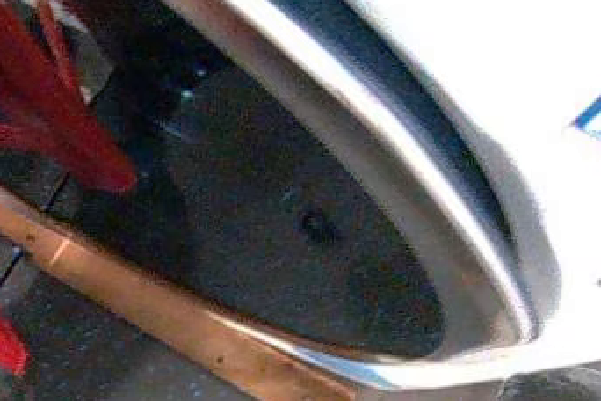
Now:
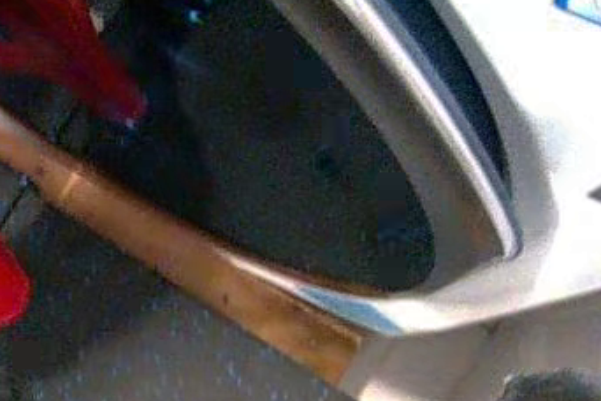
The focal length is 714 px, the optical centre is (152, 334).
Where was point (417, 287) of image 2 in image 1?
[426, 355]
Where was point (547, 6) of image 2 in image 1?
[565, 126]
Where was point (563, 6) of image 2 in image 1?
[581, 128]
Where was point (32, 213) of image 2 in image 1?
[25, 281]
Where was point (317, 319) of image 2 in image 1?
[311, 376]
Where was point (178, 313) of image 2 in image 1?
[174, 376]
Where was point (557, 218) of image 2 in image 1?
[566, 301]
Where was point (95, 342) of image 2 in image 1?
out of view
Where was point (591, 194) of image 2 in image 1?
out of view
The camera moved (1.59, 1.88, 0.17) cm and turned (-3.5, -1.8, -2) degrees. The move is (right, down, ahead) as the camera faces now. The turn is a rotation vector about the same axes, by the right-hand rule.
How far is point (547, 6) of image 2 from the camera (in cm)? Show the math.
Match in image 1: (565, 126)
Lens distortion: small
With the camera's turn undone = (565, 126) rotated by (3.5, 1.8, 2) degrees = (612, 89)
Parallax in y = 89 − 6 = 83 px
Pixels from centre = 89 − 334 = -245 px
Depth = (focal length × move down − pixels from centre × move ahead) / parallax = (714 × 1.88 − (-245) × 0.17) / 83 = (1342.32 − (-41.65)) / 83 = 1383.97 / 83 = 16.7 cm
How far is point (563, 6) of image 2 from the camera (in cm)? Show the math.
Match in image 1: (581, 128)
Lens distortion: small
With the camera's turn undone = (581, 128) rotated by (3.5, 1.8, 2) degrees = (629, 91)
Parallax in y = 91 − 6 = 85 px
Pixels from centre = 91 − 334 = -243 px
Depth = (focal length × move down − pixels from centre × move ahead) / parallax = (714 × 1.88 − (-243) × 0.17) / 85 = (1342.32 − (-41.31)) / 85 = 1383.63 / 85 = 16.3 cm
